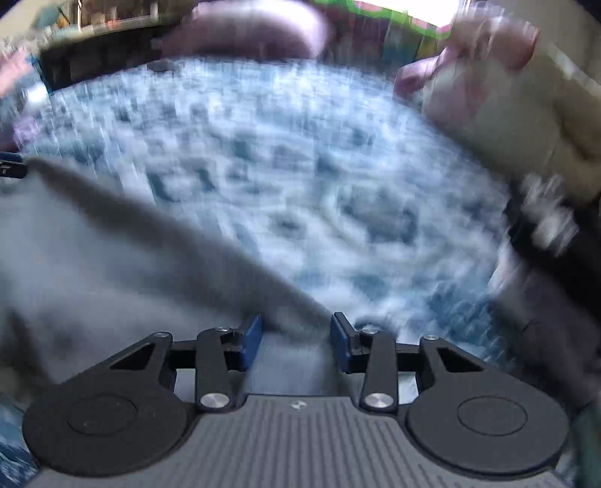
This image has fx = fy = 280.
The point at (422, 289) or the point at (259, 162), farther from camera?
The point at (259, 162).
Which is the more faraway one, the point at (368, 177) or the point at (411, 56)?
The point at (411, 56).
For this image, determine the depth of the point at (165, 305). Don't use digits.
Fifteen centimetres.
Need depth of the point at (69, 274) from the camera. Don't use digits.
Fourteen centimetres.
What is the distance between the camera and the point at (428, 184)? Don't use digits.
Thirty-seven centimetres.
